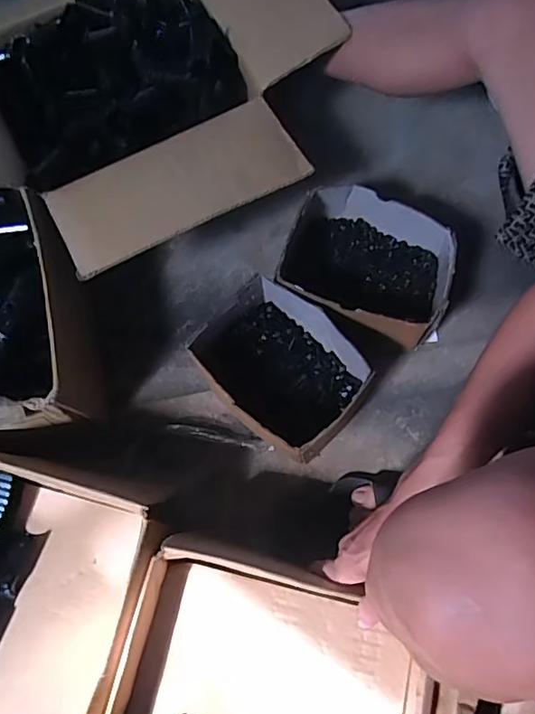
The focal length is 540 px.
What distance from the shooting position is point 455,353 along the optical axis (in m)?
0.714

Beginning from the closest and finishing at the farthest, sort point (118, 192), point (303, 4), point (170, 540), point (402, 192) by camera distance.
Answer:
point (170, 540)
point (118, 192)
point (303, 4)
point (402, 192)

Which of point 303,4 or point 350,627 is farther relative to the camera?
point 303,4

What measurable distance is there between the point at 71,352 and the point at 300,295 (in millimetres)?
289

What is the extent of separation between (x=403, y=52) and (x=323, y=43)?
0.106m

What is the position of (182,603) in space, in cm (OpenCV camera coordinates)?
(-8.6, 25.1, 55.1)

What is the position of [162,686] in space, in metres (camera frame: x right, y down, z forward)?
(-0.102, 0.323, 0.530)

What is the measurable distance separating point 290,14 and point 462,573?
71.9 centimetres

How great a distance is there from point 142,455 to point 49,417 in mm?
119

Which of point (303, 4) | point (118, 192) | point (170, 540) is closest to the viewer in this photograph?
point (170, 540)

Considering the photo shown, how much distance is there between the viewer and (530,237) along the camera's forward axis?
1.844 feet

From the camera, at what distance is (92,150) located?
67.2 centimetres

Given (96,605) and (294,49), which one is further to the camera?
(294,49)

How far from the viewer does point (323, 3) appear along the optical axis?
27.87 inches

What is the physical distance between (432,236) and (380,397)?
220 millimetres

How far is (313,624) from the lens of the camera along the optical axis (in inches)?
21.58

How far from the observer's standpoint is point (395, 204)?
694 millimetres

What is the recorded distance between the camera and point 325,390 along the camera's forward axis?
2.272ft

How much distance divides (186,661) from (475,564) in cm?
42.4

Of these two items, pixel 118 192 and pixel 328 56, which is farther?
pixel 328 56

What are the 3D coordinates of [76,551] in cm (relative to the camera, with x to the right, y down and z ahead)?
(-20.3, 20.8, 58.2)

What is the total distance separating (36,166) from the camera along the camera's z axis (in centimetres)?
65.0

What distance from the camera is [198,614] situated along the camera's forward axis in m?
0.549
